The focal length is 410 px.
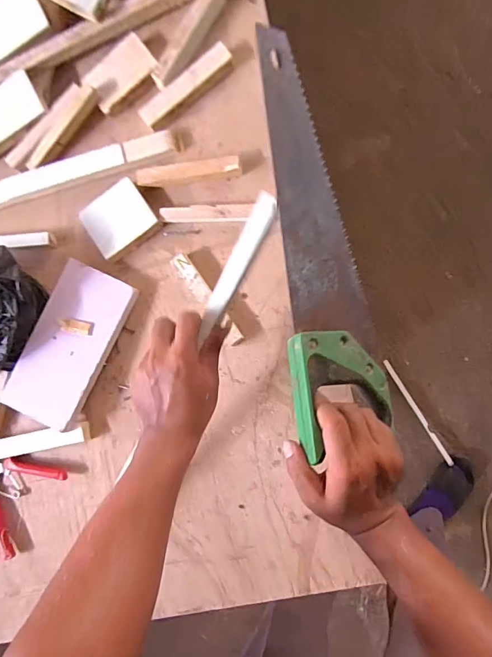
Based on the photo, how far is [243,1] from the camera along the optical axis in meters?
0.59

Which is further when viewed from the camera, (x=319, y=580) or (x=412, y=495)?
(x=412, y=495)

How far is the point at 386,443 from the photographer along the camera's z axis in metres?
0.37

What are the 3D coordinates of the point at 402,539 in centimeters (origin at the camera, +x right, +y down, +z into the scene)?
(15.0, 20.3, 35.6)

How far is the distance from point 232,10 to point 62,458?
64.4 centimetres

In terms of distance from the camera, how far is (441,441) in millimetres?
1116

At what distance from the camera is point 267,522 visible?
1.722 ft

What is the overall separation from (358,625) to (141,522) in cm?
106.9

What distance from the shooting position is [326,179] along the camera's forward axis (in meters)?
0.44

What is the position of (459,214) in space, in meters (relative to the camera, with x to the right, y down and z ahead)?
(0.617, -0.323, 1.181)

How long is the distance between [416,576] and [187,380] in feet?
0.94

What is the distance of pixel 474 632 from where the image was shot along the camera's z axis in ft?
0.97

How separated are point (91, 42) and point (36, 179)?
188 millimetres

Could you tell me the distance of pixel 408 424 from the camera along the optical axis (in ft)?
3.76

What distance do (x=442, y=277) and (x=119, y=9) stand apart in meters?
0.98

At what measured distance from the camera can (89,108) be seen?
60.4 cm

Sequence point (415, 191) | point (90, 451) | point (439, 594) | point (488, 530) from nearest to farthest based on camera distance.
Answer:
point (439, 594) → point (90, 451) → point (488, 530) → point (415, 191)

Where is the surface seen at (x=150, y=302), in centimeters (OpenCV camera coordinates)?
(-13.0, -3.2, 58.7)

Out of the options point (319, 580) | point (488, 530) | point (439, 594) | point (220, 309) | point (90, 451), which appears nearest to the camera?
point (439, 594)

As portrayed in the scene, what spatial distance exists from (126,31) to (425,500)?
120.8 cm

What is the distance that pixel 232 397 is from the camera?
1.809 feet

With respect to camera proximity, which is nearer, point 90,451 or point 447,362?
point 90,451

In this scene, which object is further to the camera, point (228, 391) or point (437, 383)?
point (437, 383)
